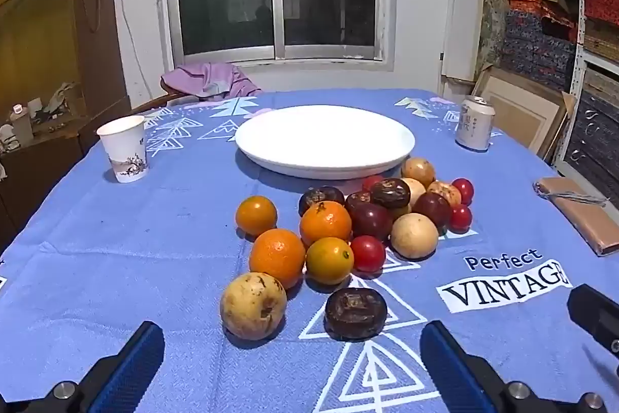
(1) Suppose scene points in front of the lens get negative z values. Which object's z is the maximum of the two, the paper cup located at column 122, row 135 or the tan fruit located at column 255, row 300?
Solution: the tan fruit
(2) Numbering the items starting from the image's right edge, which gets number 1, the dark brown fruit located at column 353, row 312 or the tan fruit located at column 255, row 300?
Solution: the dark brown fruit
(3) Which of the two gets the larger horizontal pixel coordinate, the dark brown fruit located at column 353, row 312 or the paper cup located at column 122, row 135?
Solution: the dark brown fruit
(4) In photo terms, if a rope tied to the paper cup located at column 122, row 135 is pulled rightwards, does the paper cup located at column 122, row 135 move away from the centre or toward the centre?
Solution: toward the centre
